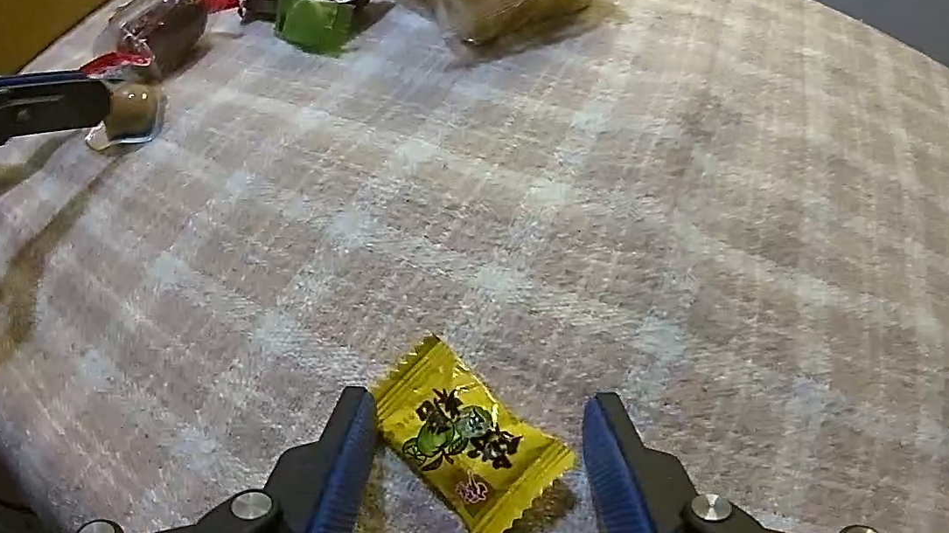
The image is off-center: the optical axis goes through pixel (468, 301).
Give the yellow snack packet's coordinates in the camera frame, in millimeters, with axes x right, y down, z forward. (3, 42, 111)
